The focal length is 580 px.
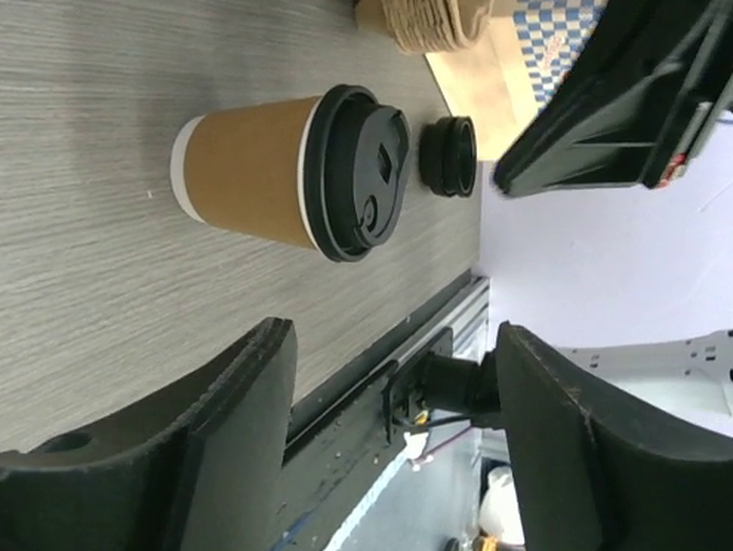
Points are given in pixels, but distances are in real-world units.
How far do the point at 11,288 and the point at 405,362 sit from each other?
447mm

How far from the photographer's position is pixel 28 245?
9.77 inches

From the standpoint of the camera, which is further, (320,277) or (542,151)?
(320,277)

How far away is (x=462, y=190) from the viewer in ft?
2.058

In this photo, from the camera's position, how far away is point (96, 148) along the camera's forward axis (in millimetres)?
270

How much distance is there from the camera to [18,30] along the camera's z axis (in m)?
0.233

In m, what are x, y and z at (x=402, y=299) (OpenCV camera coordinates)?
(0.039, 0.026, 0.626)

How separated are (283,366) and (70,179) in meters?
0.183

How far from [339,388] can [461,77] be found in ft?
1.172

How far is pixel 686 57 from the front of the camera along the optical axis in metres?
0.243

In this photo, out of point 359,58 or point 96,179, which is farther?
point 359,58

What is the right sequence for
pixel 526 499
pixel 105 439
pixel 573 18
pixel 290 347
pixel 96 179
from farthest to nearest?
pixel 573 18 > pixel 96 179 > pixel 290 347 > pixel 526 499 > pixel 105 439

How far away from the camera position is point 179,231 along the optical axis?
32.4 cm

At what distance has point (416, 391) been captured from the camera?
0.653 m

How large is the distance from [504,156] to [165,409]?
0.706ft

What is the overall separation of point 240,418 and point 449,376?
22.50 inches

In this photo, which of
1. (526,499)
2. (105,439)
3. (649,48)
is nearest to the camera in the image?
(105,439)

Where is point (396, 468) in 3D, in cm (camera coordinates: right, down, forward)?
(3.4, 21.5, 65.2)

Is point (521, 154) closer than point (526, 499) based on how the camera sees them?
No

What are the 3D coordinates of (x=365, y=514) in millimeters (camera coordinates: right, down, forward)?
(-1, 239, 590)

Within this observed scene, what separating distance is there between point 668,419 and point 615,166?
0.233 m

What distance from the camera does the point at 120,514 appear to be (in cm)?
5.8

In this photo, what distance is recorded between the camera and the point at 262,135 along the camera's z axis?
27.6 cm
